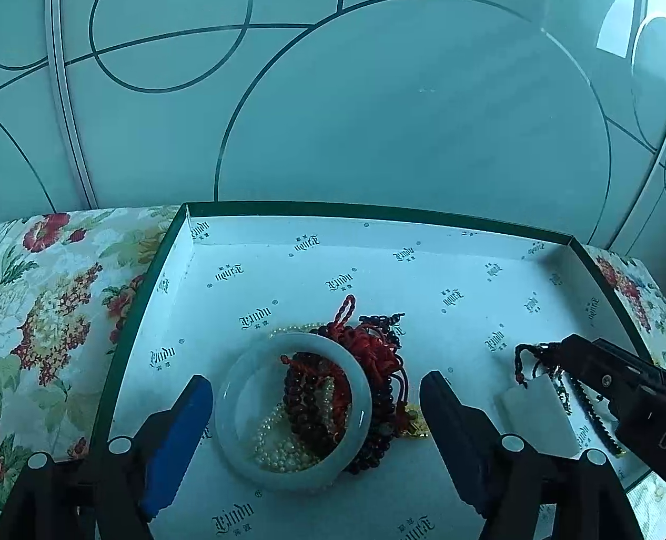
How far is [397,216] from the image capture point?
22.4cm

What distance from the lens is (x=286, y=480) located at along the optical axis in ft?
0.344

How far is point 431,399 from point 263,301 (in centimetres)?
12.0

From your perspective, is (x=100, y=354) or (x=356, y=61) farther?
(x=356, y=61)

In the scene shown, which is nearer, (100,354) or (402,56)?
(100,354)

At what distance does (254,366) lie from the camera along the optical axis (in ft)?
0.497

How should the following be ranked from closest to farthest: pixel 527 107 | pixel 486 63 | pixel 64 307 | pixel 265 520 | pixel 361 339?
1. pixel 265 520
2. pixel 361 339
3. pixel 64 307
4. pixel 486 63
5. pixel 527 107

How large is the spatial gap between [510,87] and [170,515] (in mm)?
395

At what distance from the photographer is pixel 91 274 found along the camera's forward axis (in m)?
0.190

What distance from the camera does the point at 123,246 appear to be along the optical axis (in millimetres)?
216

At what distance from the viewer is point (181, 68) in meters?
0.215

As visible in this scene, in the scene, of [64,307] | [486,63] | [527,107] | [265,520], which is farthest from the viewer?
[527,107]

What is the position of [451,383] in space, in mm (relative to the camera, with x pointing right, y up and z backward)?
(67, -62, -163)

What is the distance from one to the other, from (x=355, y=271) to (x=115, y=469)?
18.4 centimetres

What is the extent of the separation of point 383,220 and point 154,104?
22.8 centimetres

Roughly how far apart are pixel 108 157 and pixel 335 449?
0.331 meters

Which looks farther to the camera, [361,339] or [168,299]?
[168,299]

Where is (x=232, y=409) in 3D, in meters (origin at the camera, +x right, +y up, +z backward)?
(-0.047, -0.066, -0.137)

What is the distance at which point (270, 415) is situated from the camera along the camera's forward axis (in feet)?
0.429

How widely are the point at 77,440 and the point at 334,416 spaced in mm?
133

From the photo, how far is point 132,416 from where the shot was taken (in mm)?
116

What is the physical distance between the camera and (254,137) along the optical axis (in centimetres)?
26.9

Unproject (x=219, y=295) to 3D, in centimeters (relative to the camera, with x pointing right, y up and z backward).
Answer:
(-7.0, -1.5, -18.9)
